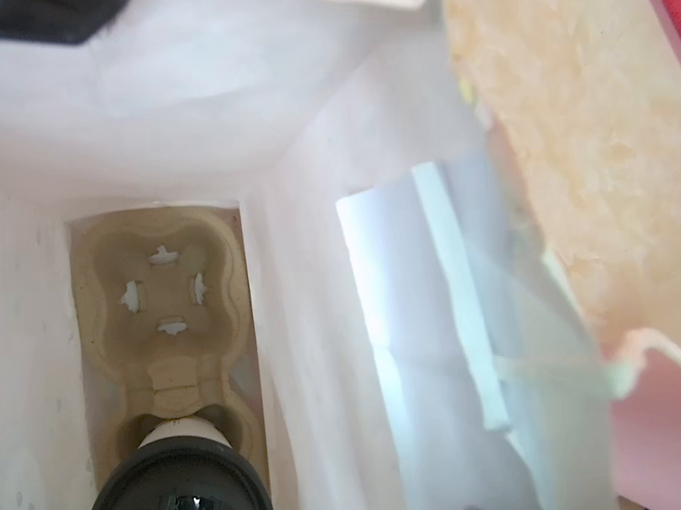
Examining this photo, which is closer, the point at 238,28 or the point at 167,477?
the point at 238,28

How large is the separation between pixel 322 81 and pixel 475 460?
0.080 metres

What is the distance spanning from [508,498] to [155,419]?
231 mm

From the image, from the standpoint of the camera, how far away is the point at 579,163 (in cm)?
42.2

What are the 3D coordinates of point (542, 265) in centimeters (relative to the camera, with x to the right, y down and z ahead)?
(3.0, 0.2, 7.6)

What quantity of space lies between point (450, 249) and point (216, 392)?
227 millimetres

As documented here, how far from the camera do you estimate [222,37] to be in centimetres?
7.8

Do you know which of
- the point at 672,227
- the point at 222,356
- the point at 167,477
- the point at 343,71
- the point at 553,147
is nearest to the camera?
the point at 343,71

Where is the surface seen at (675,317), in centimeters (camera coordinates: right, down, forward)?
(27.4, 5.3, 44.4)

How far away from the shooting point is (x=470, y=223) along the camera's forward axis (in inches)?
3.25

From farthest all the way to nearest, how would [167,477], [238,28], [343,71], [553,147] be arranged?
[553,147]
[167,477]
[343,71]
[238,28]

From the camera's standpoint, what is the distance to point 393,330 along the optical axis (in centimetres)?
10.4

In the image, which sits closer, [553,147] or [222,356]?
[222,356]

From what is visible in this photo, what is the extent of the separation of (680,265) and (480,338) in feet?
1.457

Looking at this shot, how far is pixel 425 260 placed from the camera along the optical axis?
0.092 meters

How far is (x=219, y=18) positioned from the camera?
74 mm

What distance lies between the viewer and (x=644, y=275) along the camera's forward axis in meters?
0.436

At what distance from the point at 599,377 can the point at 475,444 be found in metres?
0.026

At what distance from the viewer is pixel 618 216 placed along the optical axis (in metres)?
0.431

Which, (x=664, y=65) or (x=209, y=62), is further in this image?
(x=664, y=65)

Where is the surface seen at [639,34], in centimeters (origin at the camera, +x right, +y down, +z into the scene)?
(24.1, -17.1, 44.9)

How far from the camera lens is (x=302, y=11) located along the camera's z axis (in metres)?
0.075

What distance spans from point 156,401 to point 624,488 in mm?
331
